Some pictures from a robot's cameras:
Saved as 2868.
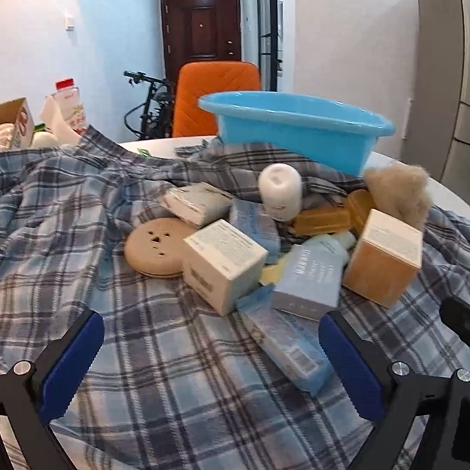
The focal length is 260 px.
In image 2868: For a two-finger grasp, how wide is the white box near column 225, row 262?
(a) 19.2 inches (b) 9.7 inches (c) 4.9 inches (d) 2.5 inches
(d)

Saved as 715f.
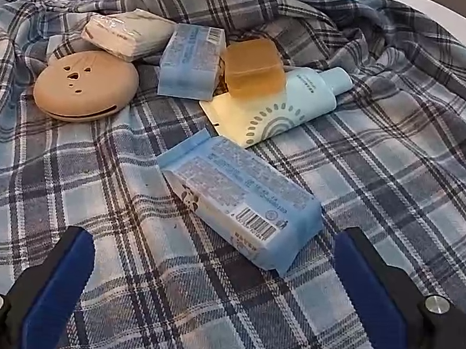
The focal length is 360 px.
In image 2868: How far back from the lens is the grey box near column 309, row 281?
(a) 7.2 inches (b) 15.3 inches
(a)

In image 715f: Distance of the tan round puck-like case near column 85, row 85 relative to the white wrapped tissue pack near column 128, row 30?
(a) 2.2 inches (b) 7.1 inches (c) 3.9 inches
(a)

